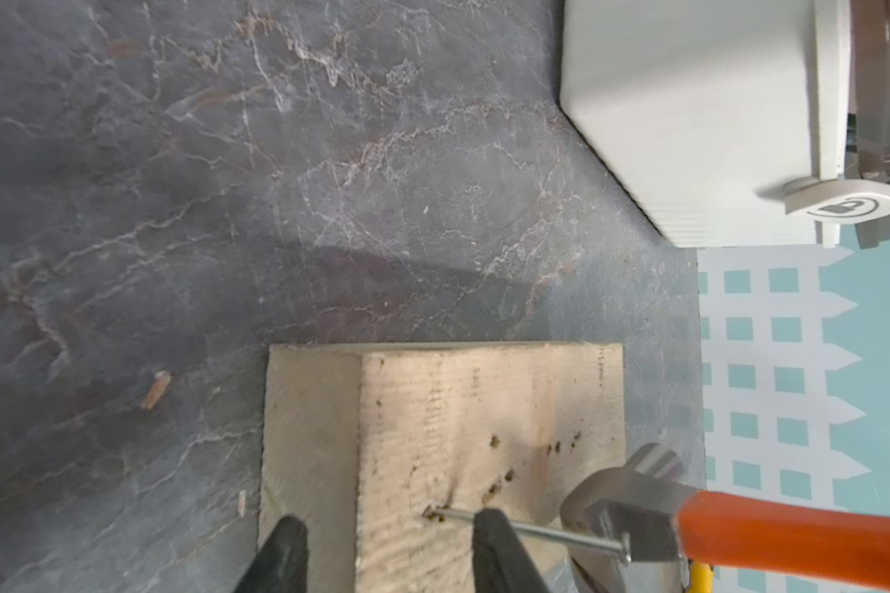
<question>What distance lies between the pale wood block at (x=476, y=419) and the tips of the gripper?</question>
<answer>about 6.0cm</answer>
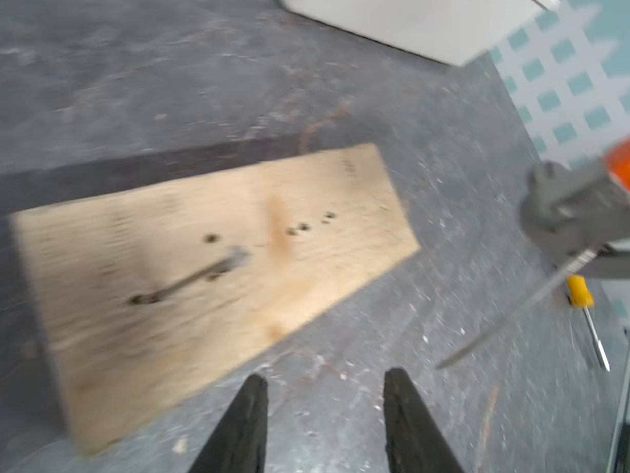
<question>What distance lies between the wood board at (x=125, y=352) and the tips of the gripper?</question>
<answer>about 7.4cm</answer>
